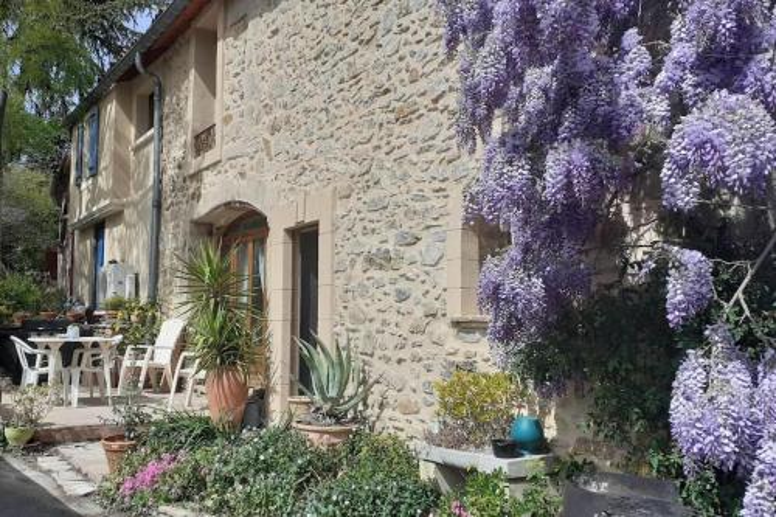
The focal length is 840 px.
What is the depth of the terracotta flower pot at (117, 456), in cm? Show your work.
Opposite edges: (116, 434), (116, 472)
Actual size ≈ 28.3 cm
Size in pixels = 472 − 434 = 38 px
Depth = focal length × actual size / size in pixels = 840 × 28.3 / 38 = 625.6 cm
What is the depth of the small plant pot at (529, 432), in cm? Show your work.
Opposite edges: (527, 415), (527, 453)
Actual size ≈ 20.7 cm
Size in pixels = 453 − 415 = 38 px
Depth = focal length × actual size / size in pixels = 840 × 20.7 / 38 = 457.6 cm
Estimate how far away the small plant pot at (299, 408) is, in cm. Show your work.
Opposite edges: (299, 395), (299, 421)
Actual size ≈ 20.2 cm
Size in pixels = 421 − 395 = 26 px
Depth = focal length × actual size / size in pixels = 840 × 20.2 / 26 = 652.6 cm
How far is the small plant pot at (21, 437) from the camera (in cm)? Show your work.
Opposite edges: (3, 431), (35, 431)
Actual size ≈ 27.8 cm
Size in pixels = 35 − 3 = 32 px
Depth = focal length × actual size / size in pixels = 840 × 27.8 / 32 = 729.8 cm
